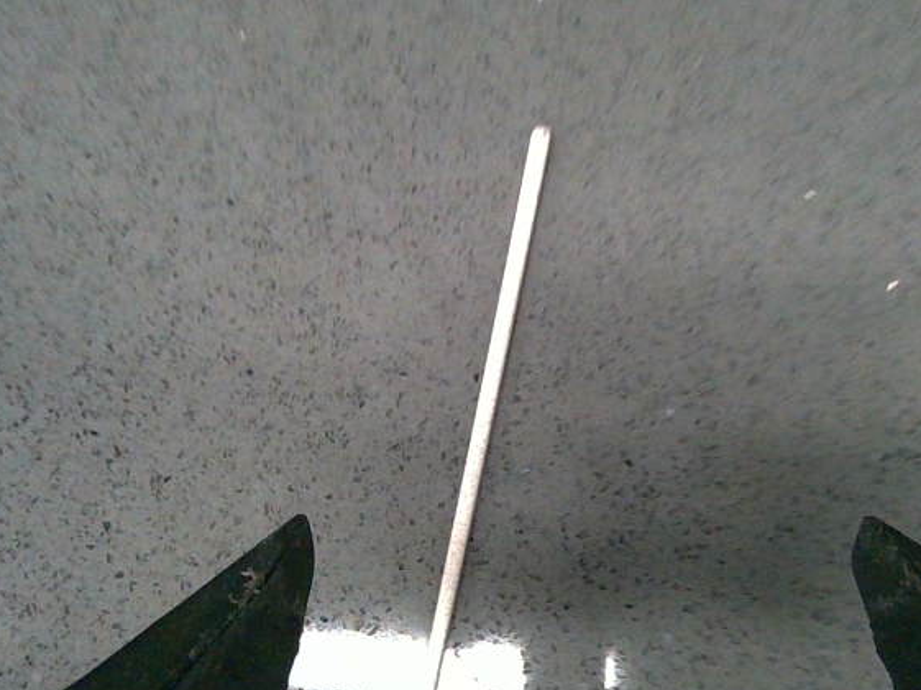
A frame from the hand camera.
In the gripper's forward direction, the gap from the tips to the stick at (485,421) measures 11 cm.
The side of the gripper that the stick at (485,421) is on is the left.
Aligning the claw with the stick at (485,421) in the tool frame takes 2 cm left and 5 cm down.
